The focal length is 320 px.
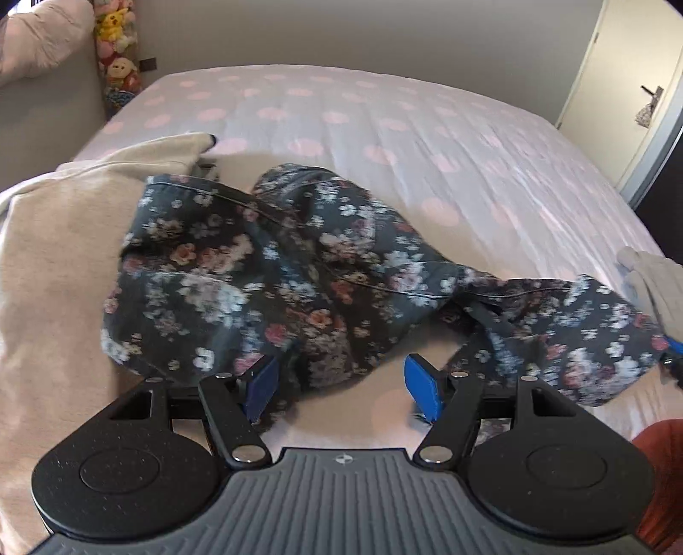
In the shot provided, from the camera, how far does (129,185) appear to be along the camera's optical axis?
0.267 m

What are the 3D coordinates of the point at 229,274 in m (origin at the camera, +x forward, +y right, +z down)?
(0.259, -0.098, -0.009)

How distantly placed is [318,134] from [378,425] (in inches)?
21.20

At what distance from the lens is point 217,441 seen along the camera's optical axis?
0.065 meters

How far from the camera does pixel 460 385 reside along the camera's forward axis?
9.3 centimetres

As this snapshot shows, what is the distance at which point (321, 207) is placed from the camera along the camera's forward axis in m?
0.355

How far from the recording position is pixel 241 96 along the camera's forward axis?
69.1cm

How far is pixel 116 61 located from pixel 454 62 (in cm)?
201.8

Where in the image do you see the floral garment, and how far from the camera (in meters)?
(264,273), 0.269 meters

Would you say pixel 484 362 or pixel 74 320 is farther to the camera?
pixel 484 362

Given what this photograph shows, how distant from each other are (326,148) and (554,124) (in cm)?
241.5

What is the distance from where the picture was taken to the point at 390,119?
0.696m

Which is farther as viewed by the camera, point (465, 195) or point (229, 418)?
point (465, 195)

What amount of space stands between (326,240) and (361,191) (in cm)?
7.5

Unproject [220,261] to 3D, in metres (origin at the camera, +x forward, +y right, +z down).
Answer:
(0.261, -0.107, -0.021)

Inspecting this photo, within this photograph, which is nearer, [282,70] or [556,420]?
[556,420]

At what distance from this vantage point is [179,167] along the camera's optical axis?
328 mm

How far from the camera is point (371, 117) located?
2.230ft

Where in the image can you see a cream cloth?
(63, 239)
